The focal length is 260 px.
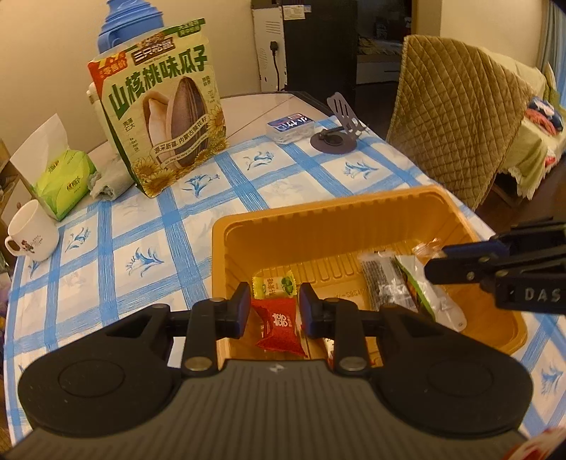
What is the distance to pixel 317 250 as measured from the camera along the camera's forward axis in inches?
11.66

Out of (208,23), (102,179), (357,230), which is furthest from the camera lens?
(208,23)

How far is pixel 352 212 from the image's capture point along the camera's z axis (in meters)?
0.276

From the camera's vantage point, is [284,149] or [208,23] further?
[208,23]

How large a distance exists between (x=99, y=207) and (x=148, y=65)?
269mm

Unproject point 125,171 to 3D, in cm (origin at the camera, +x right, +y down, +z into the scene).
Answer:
(-27.3, -9.6, 41.7)

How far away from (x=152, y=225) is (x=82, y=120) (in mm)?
870

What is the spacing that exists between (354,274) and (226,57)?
102.7cm

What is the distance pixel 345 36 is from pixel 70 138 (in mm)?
1157

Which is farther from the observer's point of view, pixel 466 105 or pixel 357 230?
pixel 466 105

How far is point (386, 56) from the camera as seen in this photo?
8.517 feet

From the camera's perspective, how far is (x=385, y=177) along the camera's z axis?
1.287 ft

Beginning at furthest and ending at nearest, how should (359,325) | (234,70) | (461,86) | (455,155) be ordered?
(234,70) > (455,155) > (461,86) > (359,325)

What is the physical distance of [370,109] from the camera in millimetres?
2323

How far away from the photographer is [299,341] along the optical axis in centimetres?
22.1

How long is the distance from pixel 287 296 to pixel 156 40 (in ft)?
1.225

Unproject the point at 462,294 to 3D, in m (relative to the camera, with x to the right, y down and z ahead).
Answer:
(0.208, 0.078, 0.233)

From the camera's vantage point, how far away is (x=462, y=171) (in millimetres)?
647

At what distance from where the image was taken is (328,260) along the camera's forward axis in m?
0.301

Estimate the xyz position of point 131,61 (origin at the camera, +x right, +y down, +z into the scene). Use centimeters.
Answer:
(-19.1, -21.5, 26.2)

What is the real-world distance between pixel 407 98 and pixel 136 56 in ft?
2.539

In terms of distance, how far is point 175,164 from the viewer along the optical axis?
0.412 m

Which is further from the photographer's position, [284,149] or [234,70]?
[234,70]
